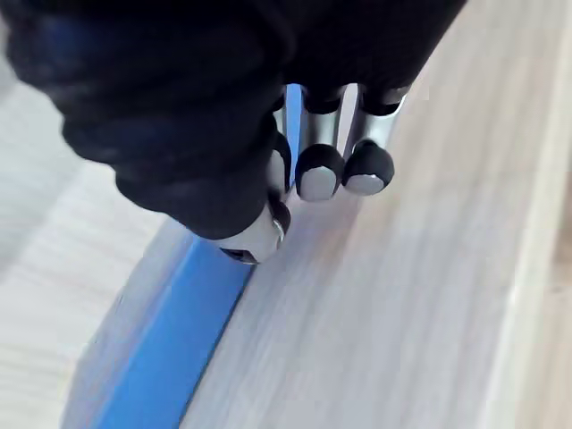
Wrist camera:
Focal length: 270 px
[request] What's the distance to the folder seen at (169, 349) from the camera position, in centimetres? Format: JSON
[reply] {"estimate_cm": 13.9}
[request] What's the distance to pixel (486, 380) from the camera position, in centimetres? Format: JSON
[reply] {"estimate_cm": 8.0}
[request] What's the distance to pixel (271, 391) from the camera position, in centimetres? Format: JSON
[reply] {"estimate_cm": 13.2}
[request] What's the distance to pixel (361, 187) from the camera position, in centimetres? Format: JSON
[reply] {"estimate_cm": 10.6}
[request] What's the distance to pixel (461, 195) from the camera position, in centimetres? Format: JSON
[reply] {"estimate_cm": 11.1}
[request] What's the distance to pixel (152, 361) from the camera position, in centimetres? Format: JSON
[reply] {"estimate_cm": 13.5}
